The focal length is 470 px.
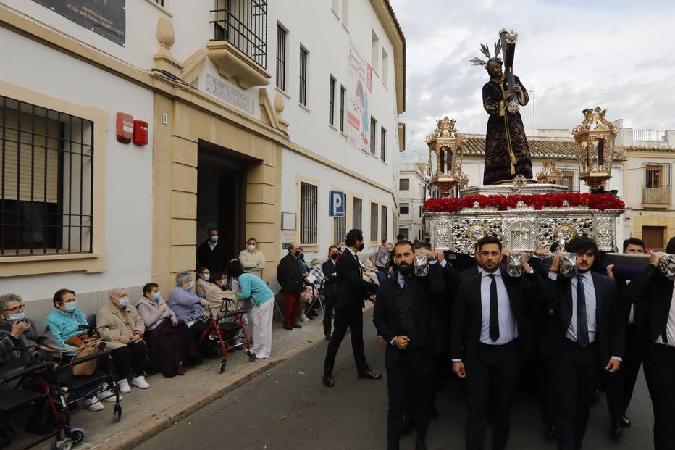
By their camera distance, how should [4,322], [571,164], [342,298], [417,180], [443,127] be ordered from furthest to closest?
[417,180] > [571,164] > [443,127] > [342,298] > [4,322]

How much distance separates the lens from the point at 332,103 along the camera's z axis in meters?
15.5

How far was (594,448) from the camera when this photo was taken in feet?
13.0

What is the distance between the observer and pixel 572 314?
3549 mm

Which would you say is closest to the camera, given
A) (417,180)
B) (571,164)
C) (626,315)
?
(626,315)

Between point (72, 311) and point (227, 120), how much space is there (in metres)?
4.82

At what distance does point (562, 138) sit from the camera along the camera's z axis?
33.0 metres

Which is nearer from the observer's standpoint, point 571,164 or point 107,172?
point 107,172

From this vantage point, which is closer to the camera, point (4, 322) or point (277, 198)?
point (4, 322)

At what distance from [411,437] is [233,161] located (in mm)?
7756

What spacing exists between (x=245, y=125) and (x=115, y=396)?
19.3 ft

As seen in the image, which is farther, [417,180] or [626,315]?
[417,180]

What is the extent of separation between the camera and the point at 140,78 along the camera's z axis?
7317 mm

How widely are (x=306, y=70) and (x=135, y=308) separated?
28.9 ft

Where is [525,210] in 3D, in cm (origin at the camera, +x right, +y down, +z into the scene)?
(279, -22, 674)

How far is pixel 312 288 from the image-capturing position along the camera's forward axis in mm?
11126

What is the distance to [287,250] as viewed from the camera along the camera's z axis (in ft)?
38.7

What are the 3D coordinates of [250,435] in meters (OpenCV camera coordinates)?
(-0.82, 2.03, 4.71)

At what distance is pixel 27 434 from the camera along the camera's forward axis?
15.7 feet

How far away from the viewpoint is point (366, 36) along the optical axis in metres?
19.5

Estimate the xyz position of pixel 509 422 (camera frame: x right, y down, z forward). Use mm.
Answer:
(1402, 1602, 3698)

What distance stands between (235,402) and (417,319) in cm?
290

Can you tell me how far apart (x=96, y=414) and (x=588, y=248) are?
5.12 metres
